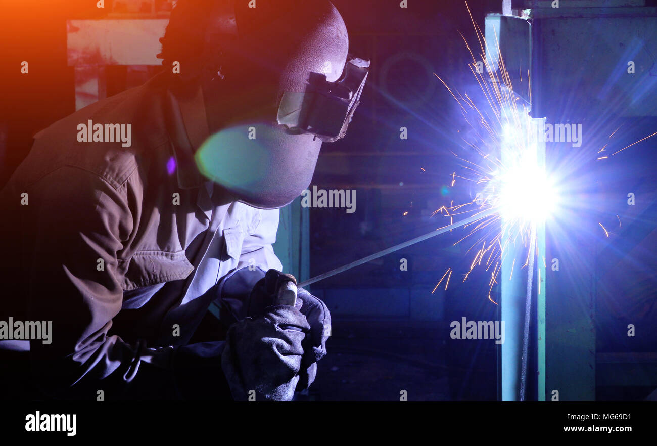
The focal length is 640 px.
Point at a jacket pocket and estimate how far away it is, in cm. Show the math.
Position in the image: (153, 268)
Edge pixels: (120, 273), (190, 263)
Size in the image = sqrt((190 - 120)^2 + (273 - 263)^2) = 71 px
Actual size: about 9.7 cm
Depth = focal length * actual size / size in the image = 640 * 9.7 / 71 = 87.4 cm
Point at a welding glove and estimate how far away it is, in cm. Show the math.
Position in the image: (264, 321)
Edge pixels: (249, 269), (290, 397)
Size in the image = sqrt((290 - 249)^2 + (397 - 269)^2) = 134 px
Actual size: about 18.5 cm
Depth = focal length * actual size / size in the image = 640 * 18.5 / 134 = 88.4 cm
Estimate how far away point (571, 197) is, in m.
0.968
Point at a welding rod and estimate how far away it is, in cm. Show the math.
Position in the image: (400, 246)
Edge pixels: (297, 285), (497, 210)
Size in the image = sqrt((497 - 297)^2 + (285 - 210)^2) = 214 px
Actual size: about 32.0 cm
Depth = focal length * actual size / size in the image = 640 * 32.0 / 214 = 95.7 cm
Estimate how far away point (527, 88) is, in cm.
94.3
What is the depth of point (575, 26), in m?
0.919
